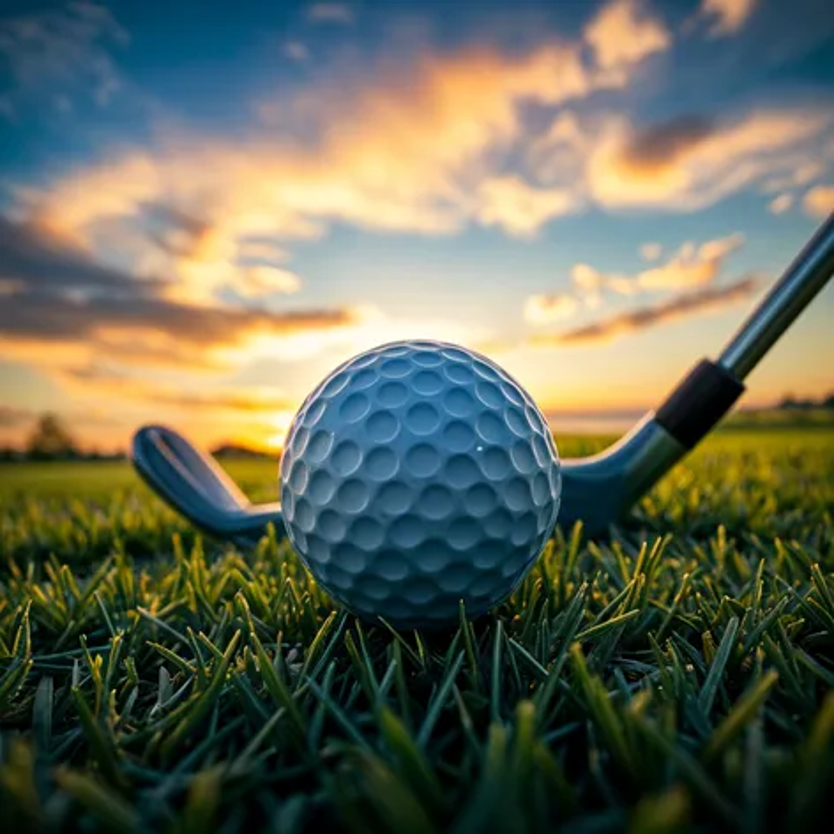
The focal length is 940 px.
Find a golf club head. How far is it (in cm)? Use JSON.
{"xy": [250, 525], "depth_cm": 19.1}
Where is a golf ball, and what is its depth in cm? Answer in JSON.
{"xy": [419, 483], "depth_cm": 12.9}
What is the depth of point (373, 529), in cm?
13.1
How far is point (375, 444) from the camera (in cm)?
13.2
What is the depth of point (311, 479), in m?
0.137
